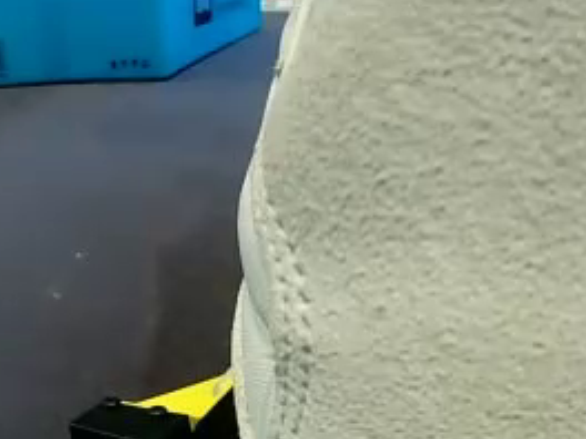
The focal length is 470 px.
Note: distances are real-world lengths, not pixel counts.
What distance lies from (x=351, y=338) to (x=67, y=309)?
0.156 m

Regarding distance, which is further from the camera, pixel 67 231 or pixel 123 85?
pixel 123 85

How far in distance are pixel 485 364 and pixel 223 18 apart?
0.622 metres

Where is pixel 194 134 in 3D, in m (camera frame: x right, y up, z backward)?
(-0.072, 0.059, -0.327)

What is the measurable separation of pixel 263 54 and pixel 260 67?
0.072 meters

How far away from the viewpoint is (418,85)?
0.044 metres

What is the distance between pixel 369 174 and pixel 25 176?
29.8cm

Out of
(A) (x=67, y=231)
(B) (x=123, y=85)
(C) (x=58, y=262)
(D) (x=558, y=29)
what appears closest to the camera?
(D) (x=558, y=29)

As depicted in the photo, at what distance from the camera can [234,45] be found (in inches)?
24.64

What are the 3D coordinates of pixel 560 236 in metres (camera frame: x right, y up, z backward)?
(0.027, -0.002, -0.042)

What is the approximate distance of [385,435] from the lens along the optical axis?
0.050 m

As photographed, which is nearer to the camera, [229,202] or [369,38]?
[369,38]

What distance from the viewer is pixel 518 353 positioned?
0.044 m

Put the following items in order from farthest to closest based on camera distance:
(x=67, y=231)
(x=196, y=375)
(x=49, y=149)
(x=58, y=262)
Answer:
(x=49, y=149), (x=67, y=231), (x=58, y=262), (x=196, y=375)

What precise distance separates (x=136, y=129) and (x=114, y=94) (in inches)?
4.73

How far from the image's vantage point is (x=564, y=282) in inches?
1.66

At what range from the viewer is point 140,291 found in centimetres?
17.9

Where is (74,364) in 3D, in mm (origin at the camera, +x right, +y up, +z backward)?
(-79, -49, -146)

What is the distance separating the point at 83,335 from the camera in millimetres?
158

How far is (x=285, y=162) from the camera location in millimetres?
53

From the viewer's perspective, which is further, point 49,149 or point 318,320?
point 49,149

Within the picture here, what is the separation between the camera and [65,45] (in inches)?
18.28

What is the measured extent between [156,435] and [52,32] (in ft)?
1.724
